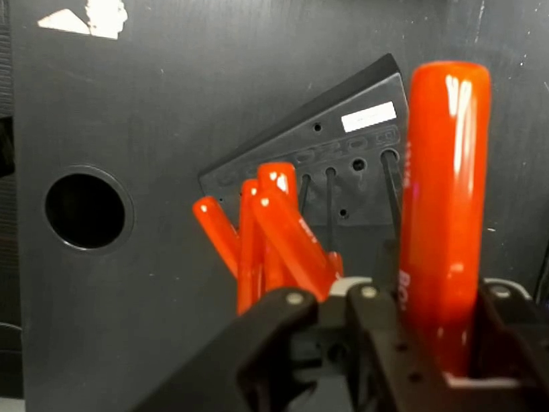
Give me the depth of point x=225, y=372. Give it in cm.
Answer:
Looks like 9.6 centimetres.
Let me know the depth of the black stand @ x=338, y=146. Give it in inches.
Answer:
Roughly 15.7 inches.
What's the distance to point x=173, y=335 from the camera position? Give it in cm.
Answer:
I'd say 50.3 centimetres.
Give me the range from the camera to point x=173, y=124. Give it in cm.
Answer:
Its depth is about 44.1 centimetres.
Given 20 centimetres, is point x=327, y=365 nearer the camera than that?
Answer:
Yes.
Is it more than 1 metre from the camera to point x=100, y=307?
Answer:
No.
